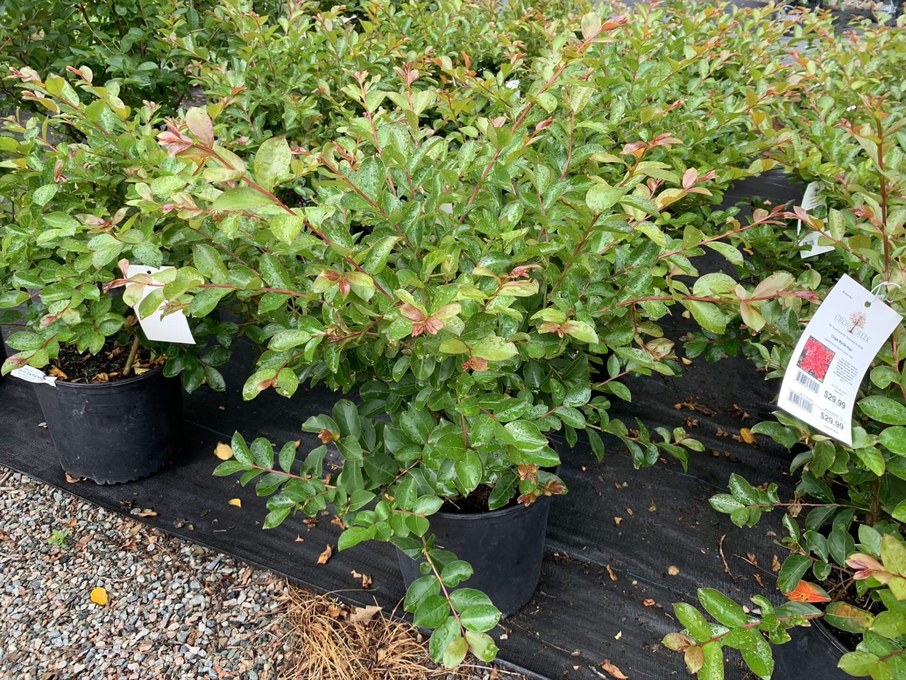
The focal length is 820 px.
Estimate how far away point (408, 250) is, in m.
1.123
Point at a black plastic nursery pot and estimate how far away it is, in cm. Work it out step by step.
Location: (494, 550)
Opposite edges: (398, 552), (543, 550)
Size in the image = √((543 − 398)² + (552 − 550)²) = 145 px
Physical size ≈ 23.7 cm
Depth = focal length × physical size / size in the image = 820 × 23.7 / 145 = 134.0 cm
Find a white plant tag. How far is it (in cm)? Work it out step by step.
Location: (835, 358)
Opposite edges: (808, 423), (864, 289)
Size in the image = √((864 − 808)² + (423 − 289)²) = 145 px
Physical size ≈ 18.1 cm
Depth = focal length × physical size / size in the image = 820 × 18.1 / 145 = 102.4 cm
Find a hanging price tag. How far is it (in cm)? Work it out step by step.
Location: (157, 318)
Opposite edges: (134, 265), (177, 342)
Size in the image = √((177 − 134)² + (342 − 265)²) = 88 px
Physical size ≈ 14.6 cm
Depth = focal length × physical size / size in the image = 820 × 14.6 / 88 = 136.0 cm
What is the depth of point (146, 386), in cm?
164.8
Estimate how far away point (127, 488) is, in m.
1.717
